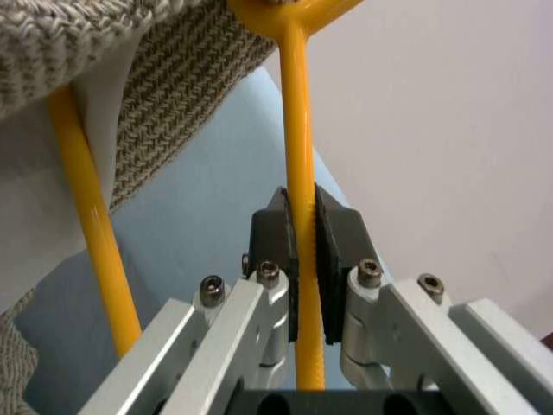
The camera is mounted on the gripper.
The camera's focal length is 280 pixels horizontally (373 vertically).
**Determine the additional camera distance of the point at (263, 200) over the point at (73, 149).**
around 37.5 centimeters

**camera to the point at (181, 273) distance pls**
around 54.2 centimeters

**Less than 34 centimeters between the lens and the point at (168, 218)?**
no

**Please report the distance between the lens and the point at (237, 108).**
around 51.5 centimeters

